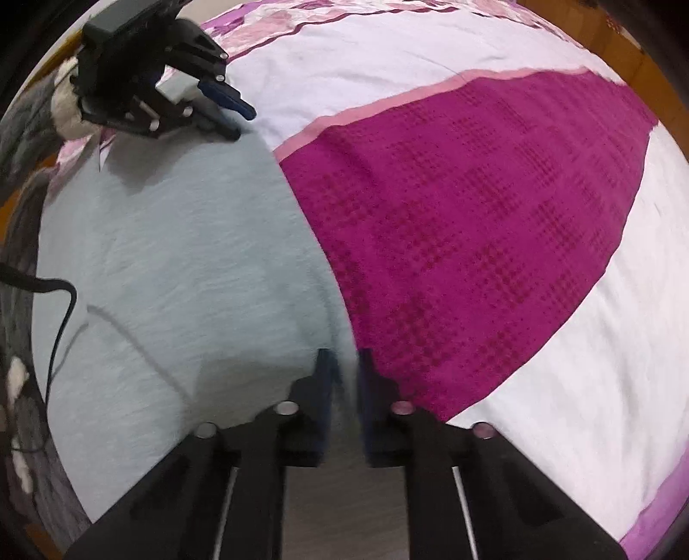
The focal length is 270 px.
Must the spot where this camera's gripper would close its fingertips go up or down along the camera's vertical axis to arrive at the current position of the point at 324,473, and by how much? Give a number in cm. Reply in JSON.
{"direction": "down", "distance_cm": 4.7}

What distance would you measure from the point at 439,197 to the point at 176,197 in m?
0.170

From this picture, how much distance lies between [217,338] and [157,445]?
0.074m

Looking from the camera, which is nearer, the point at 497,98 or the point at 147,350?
the point at 147,350

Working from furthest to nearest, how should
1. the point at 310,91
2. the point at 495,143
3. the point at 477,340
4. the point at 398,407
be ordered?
1. the point at 310,91
2. the point at 495,143
3. the point at 477,340
4. the point at 398,407

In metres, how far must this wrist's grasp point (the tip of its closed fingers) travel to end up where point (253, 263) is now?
0.070

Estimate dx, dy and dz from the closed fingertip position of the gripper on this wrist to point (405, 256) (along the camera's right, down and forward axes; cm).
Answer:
(3.0, -5.3, 0.4)

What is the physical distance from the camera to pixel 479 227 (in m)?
0.135

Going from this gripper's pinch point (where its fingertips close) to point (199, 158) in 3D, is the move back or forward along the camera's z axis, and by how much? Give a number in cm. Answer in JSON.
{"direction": "forward", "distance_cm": 2.9}

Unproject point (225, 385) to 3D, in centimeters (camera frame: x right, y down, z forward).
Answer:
(-5.8, 4.6, 11.3)

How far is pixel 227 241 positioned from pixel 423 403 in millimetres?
133

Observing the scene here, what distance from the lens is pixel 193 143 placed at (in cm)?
16.3

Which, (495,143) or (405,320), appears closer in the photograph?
(405,320)

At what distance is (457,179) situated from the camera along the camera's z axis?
144 mm

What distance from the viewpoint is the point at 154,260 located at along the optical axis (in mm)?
132

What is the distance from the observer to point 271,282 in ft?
0.420

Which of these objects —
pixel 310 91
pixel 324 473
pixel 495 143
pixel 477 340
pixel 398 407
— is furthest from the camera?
pixel 310 91

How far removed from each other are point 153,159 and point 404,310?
22.9 centimetres

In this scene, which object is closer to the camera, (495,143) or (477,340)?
(477,340)

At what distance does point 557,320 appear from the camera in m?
0.116

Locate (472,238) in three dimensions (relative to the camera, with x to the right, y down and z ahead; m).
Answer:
(0.070, -0.028, 0.133)

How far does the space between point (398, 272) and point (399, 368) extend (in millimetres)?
47

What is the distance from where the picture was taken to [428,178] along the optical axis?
145 millimetres

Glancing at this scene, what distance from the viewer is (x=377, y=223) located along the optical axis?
0.138m

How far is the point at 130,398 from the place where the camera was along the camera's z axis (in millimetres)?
104

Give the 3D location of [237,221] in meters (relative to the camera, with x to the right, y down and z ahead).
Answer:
(-0.062, -0.039, 0.140)

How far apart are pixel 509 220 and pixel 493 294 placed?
5.0 centimetres
